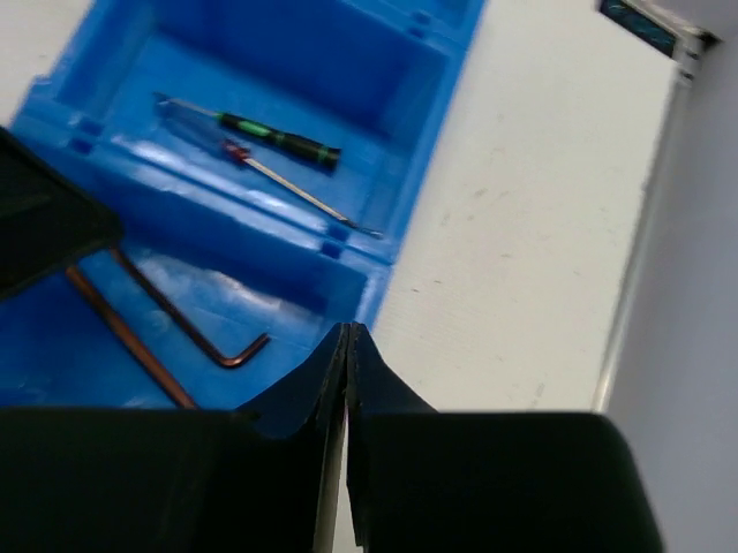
**Estimate the distance between the camera and the spot at (559, 485).
(A) 3.1 centimeters
(B) 5.5 centimeters**
(A) 3.1 centimeters

**Estimate the distance between the camera and the spot at (197, 309).
(A) 32.7 centimeters
(B) 10.6 centimeters
(C) 18.6 centimeters**
(A) 32.7 centimeters

**Estimate the distance between the camera and the spot at (84, 224).
(A) 24.9 centimeters
(B) 17.6 centimeters**
(B) 17.6 centimeters

**Estimate the distance between the camera and the spot at (587, 516).
(A) 3.0 centimeters
(B) 1.5 centimeters**
(A) 3.0 centimeters

**Estimate the distance between the camera and the spot at (641, 315).
(A) 22.7 centimeters
(B) 87.2 centimeters
(C) 11.6 centimeters
(D) 44.5 centimeters**
(D) 44.5 centimeters

